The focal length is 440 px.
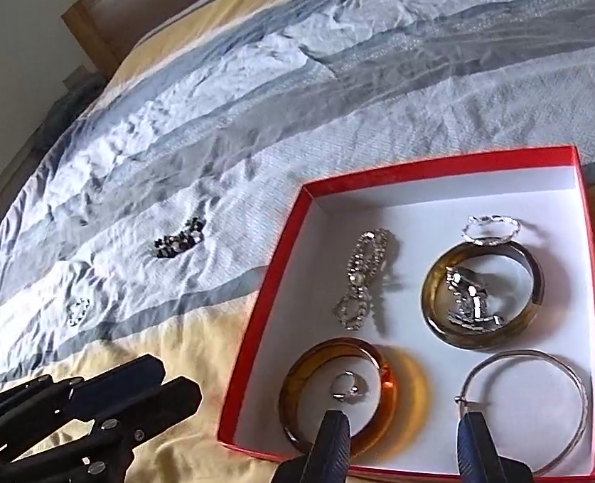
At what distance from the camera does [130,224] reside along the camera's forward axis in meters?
0.568

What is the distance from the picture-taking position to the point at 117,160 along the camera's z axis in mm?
851

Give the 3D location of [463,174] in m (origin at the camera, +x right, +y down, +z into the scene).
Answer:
(0.112, -0.049, 0.285)

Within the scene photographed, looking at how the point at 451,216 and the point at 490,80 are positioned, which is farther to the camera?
the point at 490,80

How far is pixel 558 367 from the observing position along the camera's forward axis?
0.190 metres

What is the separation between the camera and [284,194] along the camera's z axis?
1.354ft

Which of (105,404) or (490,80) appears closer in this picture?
(105,404)

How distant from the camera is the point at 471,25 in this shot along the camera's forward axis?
0.511 m

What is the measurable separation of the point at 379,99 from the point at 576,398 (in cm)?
36.2

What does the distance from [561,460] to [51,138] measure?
7.647ft

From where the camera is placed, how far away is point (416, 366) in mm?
237

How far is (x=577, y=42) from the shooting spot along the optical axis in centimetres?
37.2

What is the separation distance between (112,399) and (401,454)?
0.505 feet

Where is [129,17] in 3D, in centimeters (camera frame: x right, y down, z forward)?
(-83.5, -105.3, 176.0)

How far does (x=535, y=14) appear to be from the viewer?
0.468 metres

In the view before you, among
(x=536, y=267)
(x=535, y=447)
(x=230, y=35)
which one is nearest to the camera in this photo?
(x=535, y=447)

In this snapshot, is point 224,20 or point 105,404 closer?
point 105,404

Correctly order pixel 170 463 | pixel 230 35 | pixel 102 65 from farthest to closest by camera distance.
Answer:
1. pixel 102 65
2. pixel 230 35
3. pixel 170 463

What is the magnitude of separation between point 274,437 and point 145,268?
288 millimetres

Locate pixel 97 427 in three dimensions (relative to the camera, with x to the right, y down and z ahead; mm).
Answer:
(-86, 69, 155)

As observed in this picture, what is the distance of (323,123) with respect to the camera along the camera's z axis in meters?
0.474

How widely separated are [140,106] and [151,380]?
1.058 metres

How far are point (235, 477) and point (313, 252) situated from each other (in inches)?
6.84
